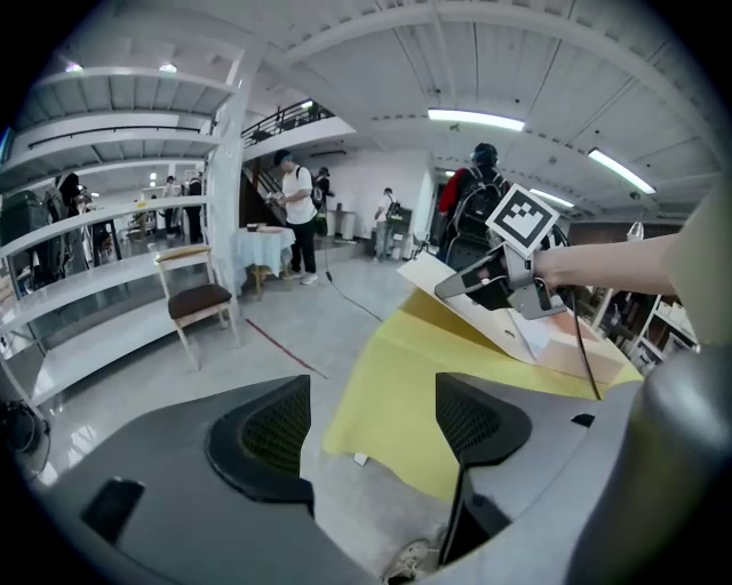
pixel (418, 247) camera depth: 434 cm.
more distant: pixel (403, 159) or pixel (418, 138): Pixel (403, 159).
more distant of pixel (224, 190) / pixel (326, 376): Pixel (224, 190).
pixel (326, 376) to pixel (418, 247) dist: 400 cm.
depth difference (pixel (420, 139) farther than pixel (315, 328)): 161 cm.
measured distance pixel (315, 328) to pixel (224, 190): 155 cm.
